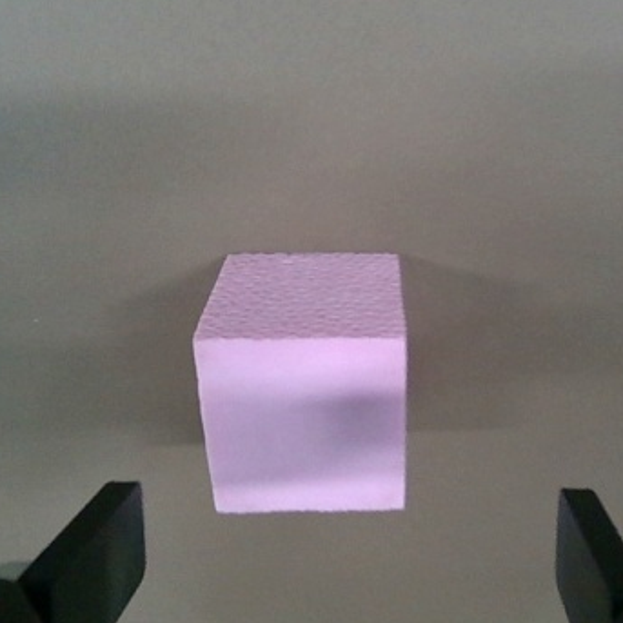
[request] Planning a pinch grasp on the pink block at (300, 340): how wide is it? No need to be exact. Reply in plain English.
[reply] Just about 6 cm.
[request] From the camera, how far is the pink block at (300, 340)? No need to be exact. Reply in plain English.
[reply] That's 19 cm.
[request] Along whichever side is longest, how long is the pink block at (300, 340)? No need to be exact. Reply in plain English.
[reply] I'd guess 8 cm.
